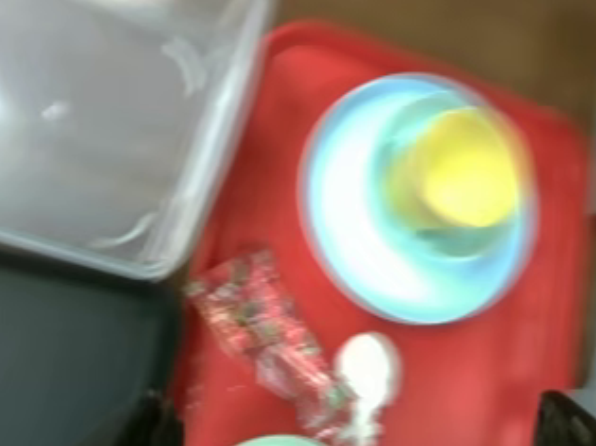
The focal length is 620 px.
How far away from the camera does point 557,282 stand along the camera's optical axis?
0.489 metres

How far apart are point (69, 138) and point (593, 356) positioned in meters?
0.417

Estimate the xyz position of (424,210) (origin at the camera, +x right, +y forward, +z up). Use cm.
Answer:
(8.0, 38.1, 0.8)

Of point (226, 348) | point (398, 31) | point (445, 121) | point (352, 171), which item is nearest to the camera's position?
point (445, 121)

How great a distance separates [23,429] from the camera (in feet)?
1.216

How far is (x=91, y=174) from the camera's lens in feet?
1.316

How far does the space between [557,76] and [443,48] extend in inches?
4.54

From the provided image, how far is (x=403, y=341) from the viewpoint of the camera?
0.444 m

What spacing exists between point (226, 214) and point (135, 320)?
8.9 cm

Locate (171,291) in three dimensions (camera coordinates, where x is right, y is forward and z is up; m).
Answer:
(-0.080, 0.403, -0.044)

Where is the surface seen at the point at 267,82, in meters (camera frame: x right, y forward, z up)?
(-0.021, 0.446, 0.102)

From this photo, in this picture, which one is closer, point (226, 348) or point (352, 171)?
point (226, 348)

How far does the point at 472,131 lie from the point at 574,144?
172mm

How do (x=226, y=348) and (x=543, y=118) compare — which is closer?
(x=226, y=348)

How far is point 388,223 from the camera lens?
414 mm

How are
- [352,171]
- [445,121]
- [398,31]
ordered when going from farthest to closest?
1. [398,31]
2. [352,171]
3. [445,121]

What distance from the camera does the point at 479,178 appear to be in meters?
0.383

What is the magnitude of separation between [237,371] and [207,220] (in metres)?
0.101

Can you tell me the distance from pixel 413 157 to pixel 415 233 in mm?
62

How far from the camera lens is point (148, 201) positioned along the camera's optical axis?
0.408 metres

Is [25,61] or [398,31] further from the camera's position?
[398,31]

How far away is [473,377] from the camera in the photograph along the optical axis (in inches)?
17.92

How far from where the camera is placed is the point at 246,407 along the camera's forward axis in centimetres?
40.5
